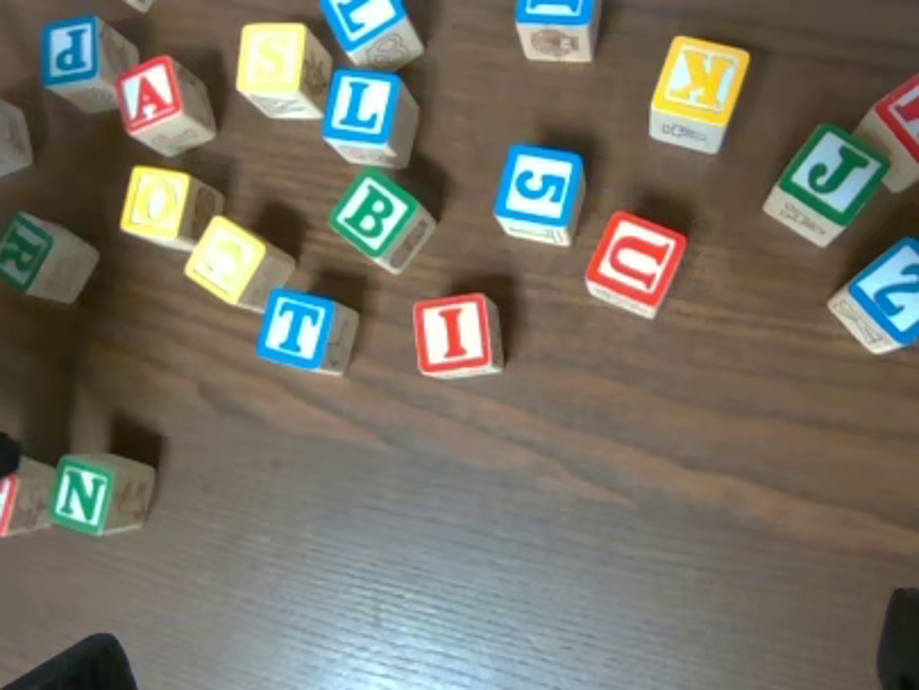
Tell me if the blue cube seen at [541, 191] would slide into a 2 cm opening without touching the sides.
no
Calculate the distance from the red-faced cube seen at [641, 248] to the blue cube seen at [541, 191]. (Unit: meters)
Roughly 0.045 m in a straight line.
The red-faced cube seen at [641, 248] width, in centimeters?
Just about 3.0 cm.
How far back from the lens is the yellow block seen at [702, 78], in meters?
It's roughly 0.278 m from the lens.
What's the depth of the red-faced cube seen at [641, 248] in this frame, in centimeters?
Depth: 28.0 cm.
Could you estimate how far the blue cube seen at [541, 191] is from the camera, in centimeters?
28.9 cm from the camera.
